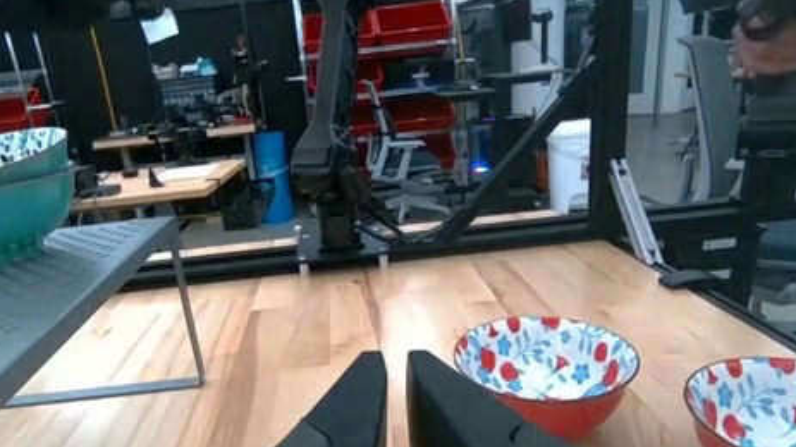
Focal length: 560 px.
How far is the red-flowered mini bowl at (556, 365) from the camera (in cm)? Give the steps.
Actual span: about 11.3 cm
Opposite edges: (483, 324), (617, 404)
Span in pixels = sqrt((617 - 483)^2 + (404 - 324)^2) = 156 px
Depth = focal length * actual span / span in pixels = 560 * 11.3 / 156 = 40.6 cm
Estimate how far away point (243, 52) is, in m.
4.487
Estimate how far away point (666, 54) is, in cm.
419.9
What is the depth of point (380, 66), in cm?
444.9
